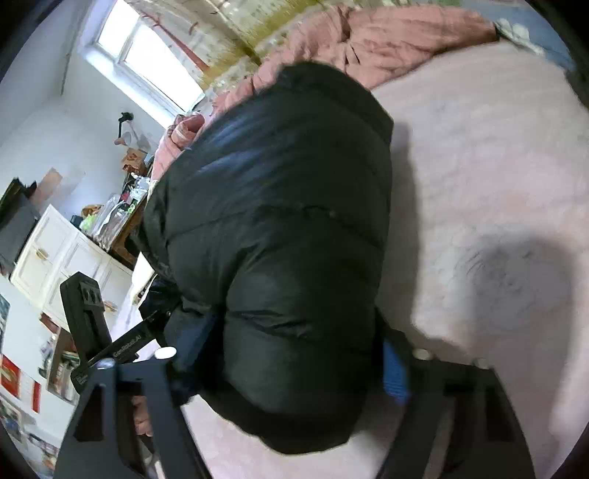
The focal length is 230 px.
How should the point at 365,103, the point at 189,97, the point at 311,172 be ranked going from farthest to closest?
the point at 189,97, the point at 365,103, the point at 311,172

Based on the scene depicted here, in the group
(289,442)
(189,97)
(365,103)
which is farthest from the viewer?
(189,97)

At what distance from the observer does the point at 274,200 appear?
0.307ft

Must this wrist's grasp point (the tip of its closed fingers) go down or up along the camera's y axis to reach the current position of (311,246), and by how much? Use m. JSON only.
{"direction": "up", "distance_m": 0.037}

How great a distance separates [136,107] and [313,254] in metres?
2.044

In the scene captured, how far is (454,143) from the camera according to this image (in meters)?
0.146

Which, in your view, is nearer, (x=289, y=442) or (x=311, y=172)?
(x=289, y=442)

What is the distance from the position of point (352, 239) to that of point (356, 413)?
0.077 m

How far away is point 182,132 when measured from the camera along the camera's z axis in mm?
649

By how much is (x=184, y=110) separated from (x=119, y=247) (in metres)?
1.174

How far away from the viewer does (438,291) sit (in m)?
0.104

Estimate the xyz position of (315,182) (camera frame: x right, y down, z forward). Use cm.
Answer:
(1.0, -2.9, 9.7)

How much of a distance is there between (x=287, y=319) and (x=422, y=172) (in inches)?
6.33

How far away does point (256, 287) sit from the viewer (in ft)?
0.285

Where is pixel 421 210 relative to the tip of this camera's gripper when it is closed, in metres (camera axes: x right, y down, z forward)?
(0.090, -0.063, 0.011)

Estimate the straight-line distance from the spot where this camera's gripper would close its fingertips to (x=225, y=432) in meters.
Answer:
0.125

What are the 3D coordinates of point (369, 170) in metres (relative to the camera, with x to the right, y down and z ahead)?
(0.042, -0.042, 0.113)

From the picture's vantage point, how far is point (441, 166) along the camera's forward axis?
14.6cm

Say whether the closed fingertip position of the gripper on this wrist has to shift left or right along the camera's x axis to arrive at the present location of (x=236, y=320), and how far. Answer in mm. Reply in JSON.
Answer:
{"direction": "left", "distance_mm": 24}

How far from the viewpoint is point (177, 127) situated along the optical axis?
0.641 metres

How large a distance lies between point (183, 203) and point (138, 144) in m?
2.155

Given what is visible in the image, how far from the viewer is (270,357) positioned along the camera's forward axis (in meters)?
0.074

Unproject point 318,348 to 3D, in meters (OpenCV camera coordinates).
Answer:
(0.009, 0.036, 0.075)

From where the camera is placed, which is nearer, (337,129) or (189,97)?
(337,129)

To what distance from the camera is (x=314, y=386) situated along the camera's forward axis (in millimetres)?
69
